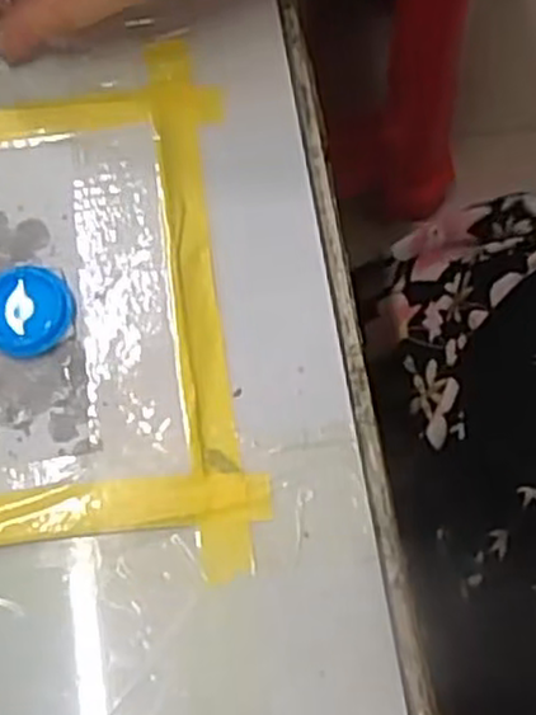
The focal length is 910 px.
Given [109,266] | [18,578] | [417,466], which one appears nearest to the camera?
[18,578]

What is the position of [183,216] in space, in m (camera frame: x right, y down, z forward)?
(-0.028, -0.046, 0.295)

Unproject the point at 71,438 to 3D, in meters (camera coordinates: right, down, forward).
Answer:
(-0.060, 0.025, 0.269)

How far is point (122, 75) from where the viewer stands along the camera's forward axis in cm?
31.6

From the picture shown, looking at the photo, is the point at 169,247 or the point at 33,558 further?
the point at 169,247

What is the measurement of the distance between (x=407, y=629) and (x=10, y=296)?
155 millimetres

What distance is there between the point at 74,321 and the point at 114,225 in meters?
0.035

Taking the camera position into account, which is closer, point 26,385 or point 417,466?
point 26,385

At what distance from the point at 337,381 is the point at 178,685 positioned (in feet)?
0.328

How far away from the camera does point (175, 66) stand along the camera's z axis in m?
0.317

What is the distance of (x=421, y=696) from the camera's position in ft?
0.835

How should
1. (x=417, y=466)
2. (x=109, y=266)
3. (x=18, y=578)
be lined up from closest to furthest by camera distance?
1. (x=18, y=578)
2. (x=109, y=266)
3. (x=417, y=466)

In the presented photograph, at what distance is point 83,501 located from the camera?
26.3cm

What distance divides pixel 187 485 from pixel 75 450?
0.116 ft

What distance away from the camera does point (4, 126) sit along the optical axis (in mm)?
308

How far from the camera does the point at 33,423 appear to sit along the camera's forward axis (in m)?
0.271

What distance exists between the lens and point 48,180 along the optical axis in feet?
0.978

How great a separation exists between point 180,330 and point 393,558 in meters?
0.094

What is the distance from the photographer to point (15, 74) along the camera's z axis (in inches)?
12.45

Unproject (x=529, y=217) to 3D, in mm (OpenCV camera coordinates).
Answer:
(135, -72, 482)

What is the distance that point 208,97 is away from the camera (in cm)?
31.3

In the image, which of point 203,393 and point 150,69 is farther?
point 150,69

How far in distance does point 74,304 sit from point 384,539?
0.120 m
